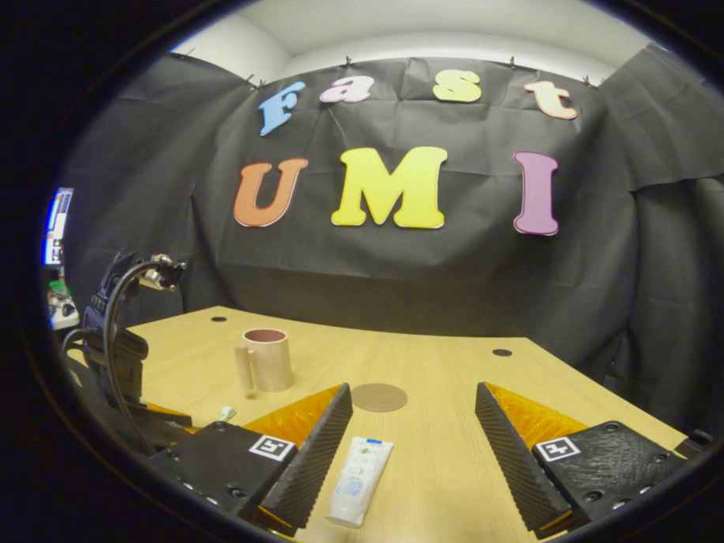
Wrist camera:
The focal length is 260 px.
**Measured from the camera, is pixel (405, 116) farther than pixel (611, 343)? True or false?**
True

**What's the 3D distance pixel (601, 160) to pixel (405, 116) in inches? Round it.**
30 in

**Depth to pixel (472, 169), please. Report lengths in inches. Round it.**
27 in

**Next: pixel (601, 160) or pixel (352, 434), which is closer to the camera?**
Pixel (352, 434)

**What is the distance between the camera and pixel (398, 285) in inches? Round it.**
29 in

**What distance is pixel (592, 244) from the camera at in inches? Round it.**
21 in

